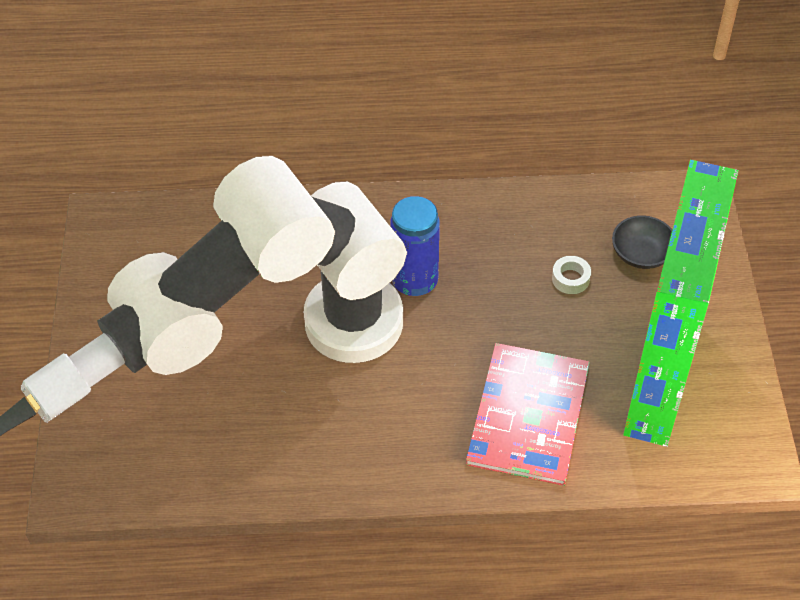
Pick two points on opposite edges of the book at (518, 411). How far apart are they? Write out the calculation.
Physical size: about 12.4 cm
Endpoints: (480, 404), (576, 423)
Size in pixels = sqrt((576 - 480)^2 + (423 - 404)^2) = 98 px
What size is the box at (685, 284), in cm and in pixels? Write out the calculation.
Physical size: about 36.1 cm
Endpoints: (646, 441), (715, 165)
Size in pixels = sqrt((715 - 646)^2 + (441 - 165)^2) = 284 px
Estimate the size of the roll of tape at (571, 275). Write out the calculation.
Physical size: about 5.2 cm
Endpoints: (552, 275), (590, 275)
Size in pixels = 590 - 552 = 38 px
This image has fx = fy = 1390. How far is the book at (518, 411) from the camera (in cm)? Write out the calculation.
Distance = focal length * physical size / size in pixels = 1390 * 12.4 / 98 = 175.9 cm
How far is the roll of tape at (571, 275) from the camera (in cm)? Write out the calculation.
Distance = focal length * physical size / size in pixels = 1390 * 5.2 / 38 = 190.2 cm
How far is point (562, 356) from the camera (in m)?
1.809
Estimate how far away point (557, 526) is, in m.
2.421
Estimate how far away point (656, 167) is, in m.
2.920
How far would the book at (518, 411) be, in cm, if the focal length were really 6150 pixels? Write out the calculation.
Distance = focal length * physical size / size in pixels = 6150 * 12.4 / 98 = 778.2 cm
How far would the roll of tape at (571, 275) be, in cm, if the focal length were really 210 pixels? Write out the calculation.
Distance = focal length * physical size / size in pixels = 210 * 5.2 / 38 = 28.7 cm
